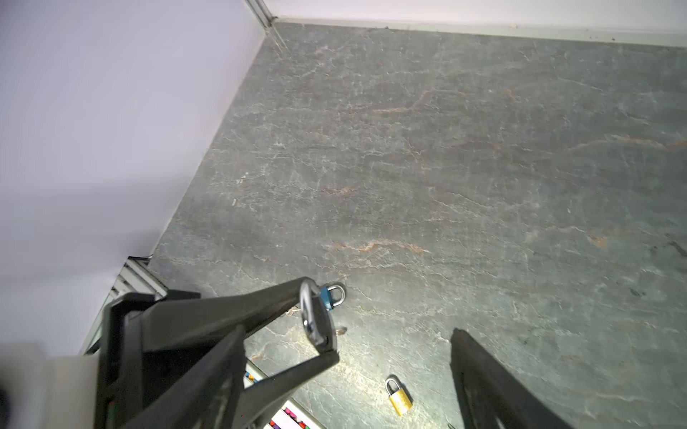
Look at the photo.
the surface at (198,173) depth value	62.1 cm
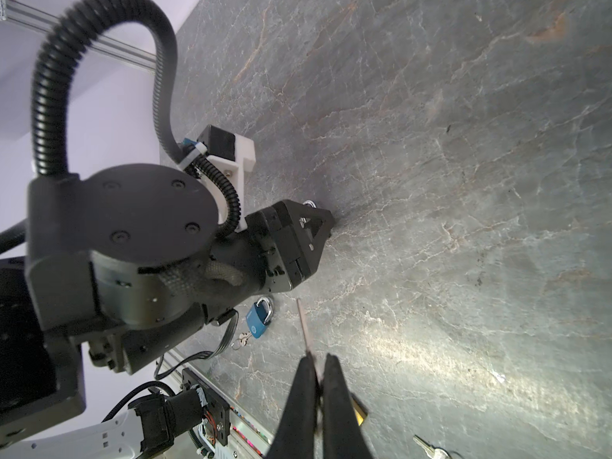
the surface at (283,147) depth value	35.3 cm
